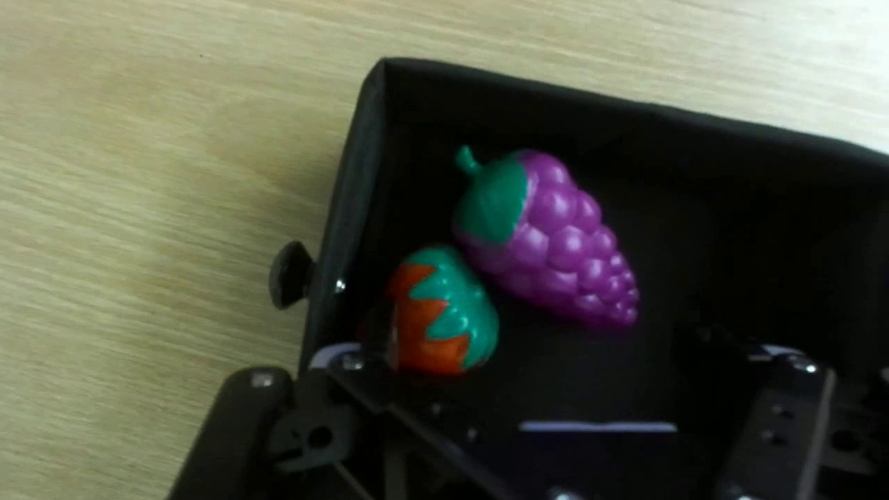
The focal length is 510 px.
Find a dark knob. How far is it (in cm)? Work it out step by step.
Pixel: (292, 266)
Edge pixels: (280, 308), (300, 243)
Size in the image = sqrt((300 - 280)^2 + (308 - 243)^2) = 68 px
Physical size: about 2.5 cm
Depth = focal length * physical size / size in the image = 510 * 2.5 / 68 = 18.8 cm
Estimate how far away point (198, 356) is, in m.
0.207
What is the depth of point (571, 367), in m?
0.203
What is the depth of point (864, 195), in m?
0.161
